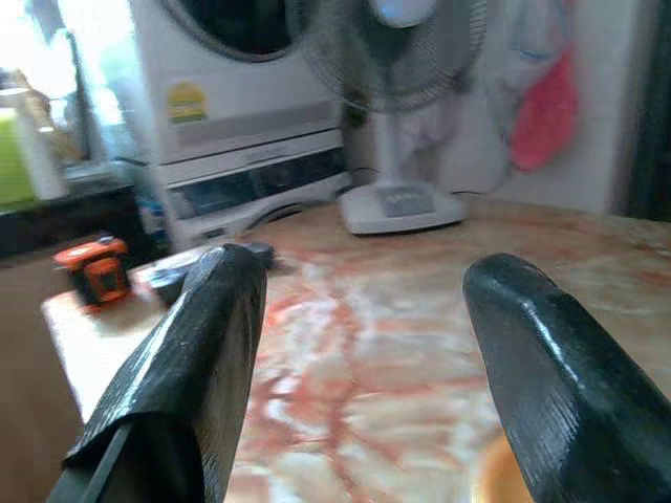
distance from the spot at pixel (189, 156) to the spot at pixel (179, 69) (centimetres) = 20.0
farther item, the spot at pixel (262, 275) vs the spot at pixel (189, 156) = spot at pixel (189, 156)
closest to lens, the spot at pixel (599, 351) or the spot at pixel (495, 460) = spot at pixel (599, 351)
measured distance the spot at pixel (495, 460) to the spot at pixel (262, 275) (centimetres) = 24.6
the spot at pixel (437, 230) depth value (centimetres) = 82.5
